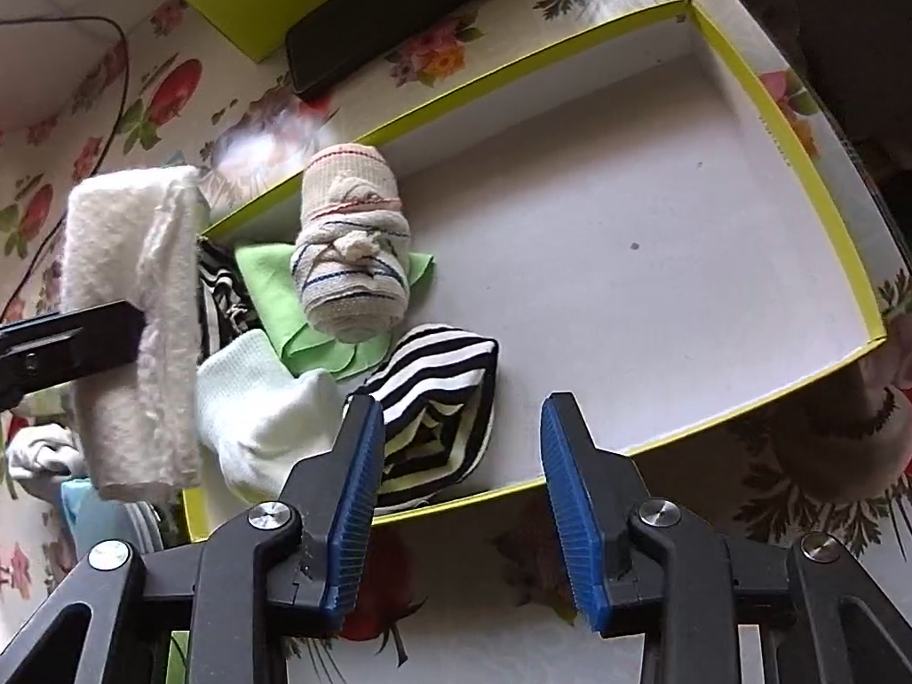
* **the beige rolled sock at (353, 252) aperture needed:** 0.046 metres.
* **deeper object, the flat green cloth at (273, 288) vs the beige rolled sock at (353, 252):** The flat green cloth.
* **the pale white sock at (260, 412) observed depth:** 0.202 metres.
